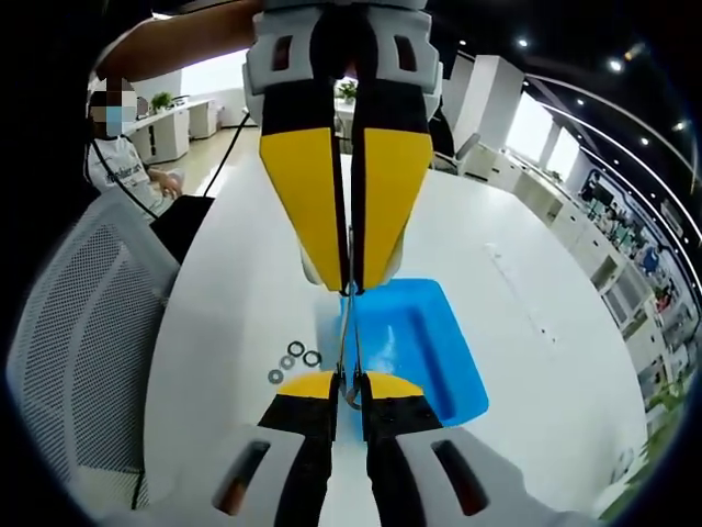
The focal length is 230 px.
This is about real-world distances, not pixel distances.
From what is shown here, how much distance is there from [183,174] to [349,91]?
7.841ft

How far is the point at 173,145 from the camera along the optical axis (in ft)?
6.74

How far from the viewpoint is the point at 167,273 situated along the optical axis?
25.0 cm

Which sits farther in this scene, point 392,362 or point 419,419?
point 392,362

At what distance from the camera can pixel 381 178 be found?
6.0cm

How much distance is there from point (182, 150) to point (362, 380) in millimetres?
3651

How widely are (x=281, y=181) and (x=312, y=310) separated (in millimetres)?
227

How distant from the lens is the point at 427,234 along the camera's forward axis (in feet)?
1.45

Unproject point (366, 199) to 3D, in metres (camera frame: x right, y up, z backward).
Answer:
(0.004, 0.019, -0.061)

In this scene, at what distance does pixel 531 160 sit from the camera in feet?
11.66

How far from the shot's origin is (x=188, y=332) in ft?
0.68

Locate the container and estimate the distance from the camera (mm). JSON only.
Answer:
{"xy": [438, 362], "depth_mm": 240}

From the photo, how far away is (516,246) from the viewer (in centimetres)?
50.9

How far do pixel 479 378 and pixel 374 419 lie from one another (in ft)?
0.56

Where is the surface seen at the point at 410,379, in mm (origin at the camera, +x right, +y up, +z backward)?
(62, -121, -226)

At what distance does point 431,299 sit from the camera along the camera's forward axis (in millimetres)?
271

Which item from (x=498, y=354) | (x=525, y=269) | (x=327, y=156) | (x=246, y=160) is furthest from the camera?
(x=246, y=160)

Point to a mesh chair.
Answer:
(77, 328)

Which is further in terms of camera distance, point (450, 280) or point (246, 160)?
point (246, 160)
